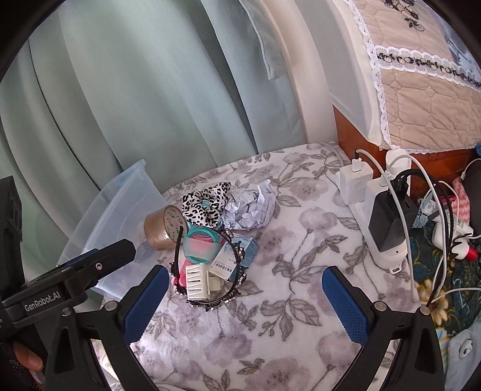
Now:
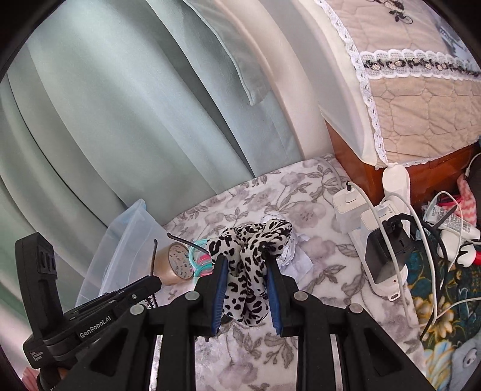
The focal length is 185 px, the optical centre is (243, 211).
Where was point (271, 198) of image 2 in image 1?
[273, 173]
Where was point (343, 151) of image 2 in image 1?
[346, 138]
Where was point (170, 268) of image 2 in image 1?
[163, 229]
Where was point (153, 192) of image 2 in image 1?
[154, 158]
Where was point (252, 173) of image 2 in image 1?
[256, 149]
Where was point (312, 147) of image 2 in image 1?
[317, 132]
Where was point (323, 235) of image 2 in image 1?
[324, 208]
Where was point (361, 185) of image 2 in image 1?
hidden
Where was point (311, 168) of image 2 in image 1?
[314, 151]
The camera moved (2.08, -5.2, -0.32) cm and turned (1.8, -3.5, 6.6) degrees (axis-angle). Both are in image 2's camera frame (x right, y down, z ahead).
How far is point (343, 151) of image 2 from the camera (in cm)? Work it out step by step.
Same point in image 1: (346, 138)
Lens distortion: too large to triangulate
Depth by eye ≈ 30.0 cm
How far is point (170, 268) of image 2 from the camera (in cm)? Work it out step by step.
Same point in image 1: (163, 229)
Lens distortion: too large to triangulate
Depth by eye ≈ 32.4 cm
